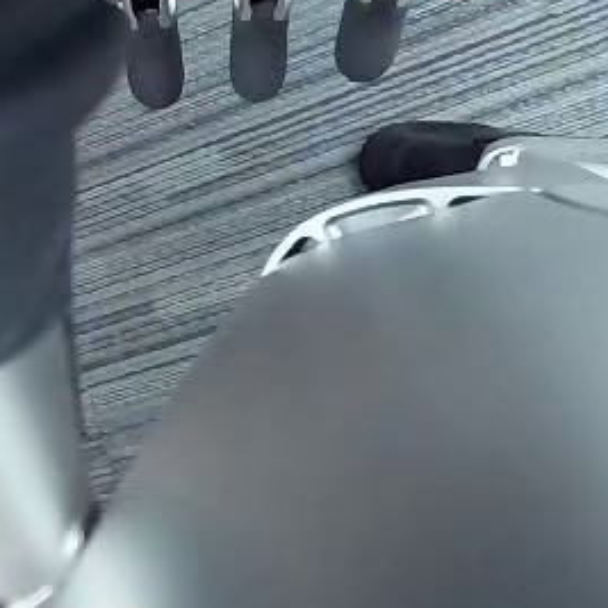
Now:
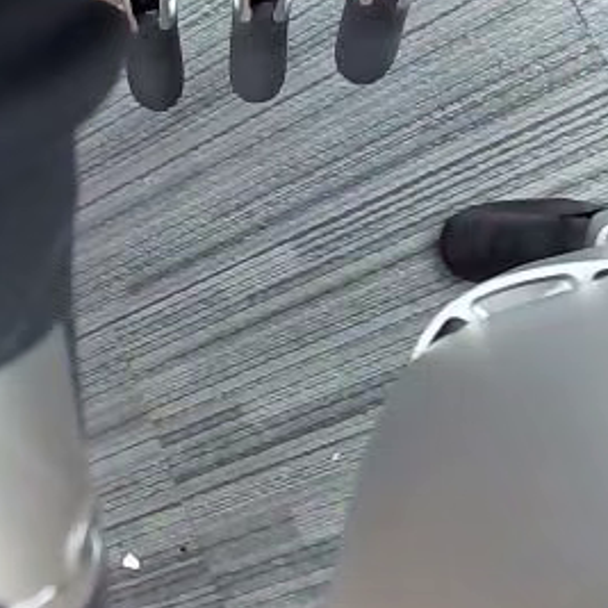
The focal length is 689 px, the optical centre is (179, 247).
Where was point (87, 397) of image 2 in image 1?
hidden
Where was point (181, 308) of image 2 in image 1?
[101, 202]
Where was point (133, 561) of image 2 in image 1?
hidden
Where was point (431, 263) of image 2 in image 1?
[349, 177]
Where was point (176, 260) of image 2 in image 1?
[101, 153]
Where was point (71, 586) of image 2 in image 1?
on the gripper
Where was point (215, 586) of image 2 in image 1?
[111, 469]
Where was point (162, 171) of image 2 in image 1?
hidden
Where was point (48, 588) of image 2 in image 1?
on the gripper
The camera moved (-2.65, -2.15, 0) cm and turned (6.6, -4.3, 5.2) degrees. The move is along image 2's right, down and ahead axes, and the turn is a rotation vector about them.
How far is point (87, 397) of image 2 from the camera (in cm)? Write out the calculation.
Match in image 1: hidden, so can't triangulate
Estimated depth ≈ 67.6 cm
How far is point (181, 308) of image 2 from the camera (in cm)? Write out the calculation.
Match in image 1: (101, 202)
Lens distortion: small
With the camera's turn undone = (101, 202) rotated by (-6.6, 4.3, -5.2) degrees = (153, 286)
Disparity in x = 153 - 181 = -28 px
Pixels from centre = 153 - 179 = -26 px
Depth = (focal length × move right - pixels from centre × move ahead) / disparity = (689 × (-2.65) - (-26) × 0) / (-28) = (-1825.85 - 0) / (-28) = -1825.85 / (-28) = 65.2 cm
